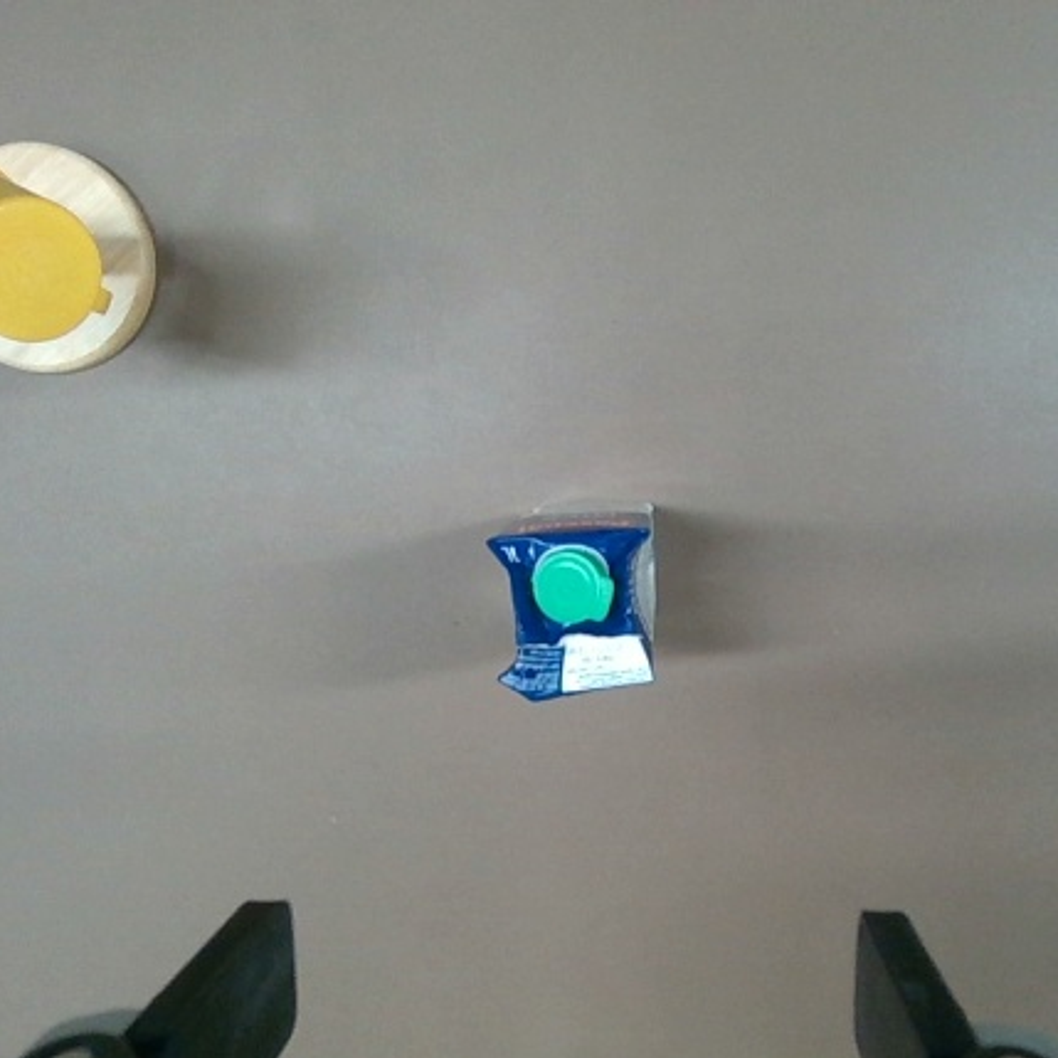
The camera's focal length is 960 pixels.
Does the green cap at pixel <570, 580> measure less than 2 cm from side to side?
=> Nope.
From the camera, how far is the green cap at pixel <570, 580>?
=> It's roughly 39.7 cm from the lens.
